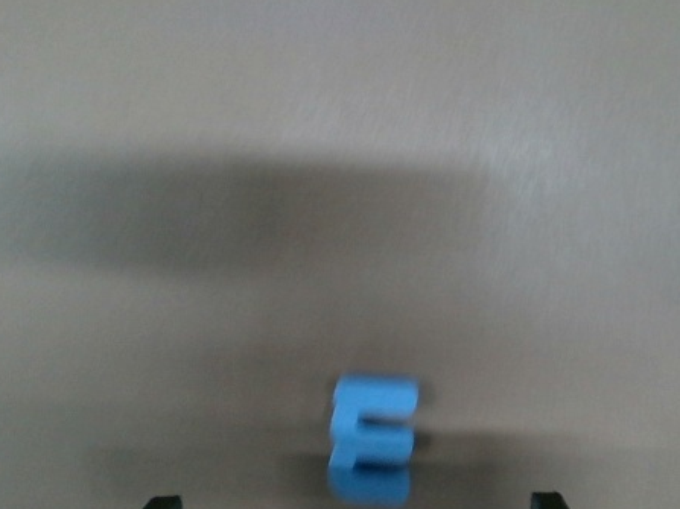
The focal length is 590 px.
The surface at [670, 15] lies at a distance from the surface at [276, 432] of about 6.4 inches.
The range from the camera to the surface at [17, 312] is 7.0 inches.
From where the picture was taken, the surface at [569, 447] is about 6.7 inches away.
